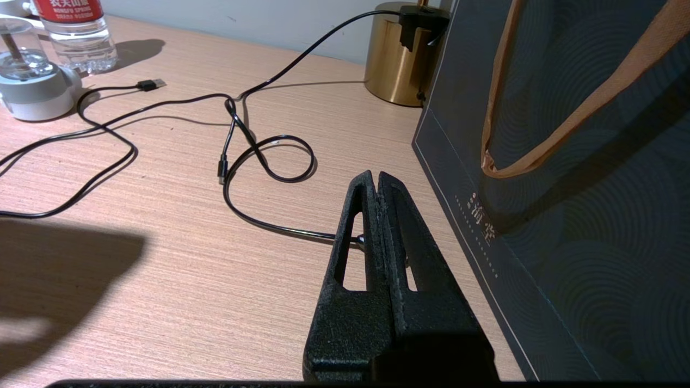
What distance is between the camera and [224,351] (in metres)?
0.228

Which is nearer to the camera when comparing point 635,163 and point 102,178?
point 635,163

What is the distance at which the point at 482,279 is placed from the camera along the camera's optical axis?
0.299 meters

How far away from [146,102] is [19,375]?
0.320 m

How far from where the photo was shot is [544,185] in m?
0.223

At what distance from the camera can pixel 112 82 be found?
45.2 centimetres

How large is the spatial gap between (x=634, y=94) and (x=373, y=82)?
38.6 centimetres

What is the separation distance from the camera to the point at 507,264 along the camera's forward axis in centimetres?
26.5

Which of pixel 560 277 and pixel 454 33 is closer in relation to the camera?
pixel 560 277

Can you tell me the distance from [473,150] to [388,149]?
0.136 meters

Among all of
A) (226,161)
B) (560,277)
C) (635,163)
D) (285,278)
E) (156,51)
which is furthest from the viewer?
(156,51)

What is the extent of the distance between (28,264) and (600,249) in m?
0.376

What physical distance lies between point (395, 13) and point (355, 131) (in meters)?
0.162

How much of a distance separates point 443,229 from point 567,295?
0.146 metres

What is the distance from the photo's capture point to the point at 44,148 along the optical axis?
1.137 feet

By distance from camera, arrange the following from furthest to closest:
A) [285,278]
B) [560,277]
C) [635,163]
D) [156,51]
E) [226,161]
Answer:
[156,51] > [226,161] > [285,278] > [560,277] > [635,163]

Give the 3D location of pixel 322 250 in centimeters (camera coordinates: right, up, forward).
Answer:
(-2.0, -4.9, 30.3)

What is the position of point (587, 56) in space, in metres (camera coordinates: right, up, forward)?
(0.130, 0.074, 0.187)

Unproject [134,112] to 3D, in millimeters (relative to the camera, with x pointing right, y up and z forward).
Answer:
(-246, 95, 406)

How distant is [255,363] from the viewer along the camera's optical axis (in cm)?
22.5

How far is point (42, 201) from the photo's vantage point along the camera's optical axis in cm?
29.9

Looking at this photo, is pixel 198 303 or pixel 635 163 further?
pixel 198 303

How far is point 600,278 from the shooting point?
18.6 centimetres
